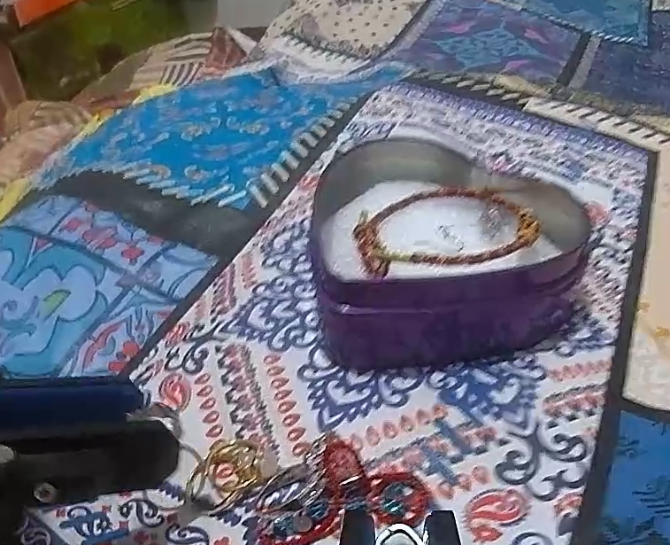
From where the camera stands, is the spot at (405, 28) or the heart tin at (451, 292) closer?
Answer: heart tin at (451, 292)
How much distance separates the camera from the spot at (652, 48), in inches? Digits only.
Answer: 23.2
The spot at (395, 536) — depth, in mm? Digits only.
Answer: 121
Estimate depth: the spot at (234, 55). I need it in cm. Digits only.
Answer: 104.6
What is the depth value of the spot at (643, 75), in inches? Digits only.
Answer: 21.3
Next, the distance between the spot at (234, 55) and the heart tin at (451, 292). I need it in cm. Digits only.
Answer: 103.2
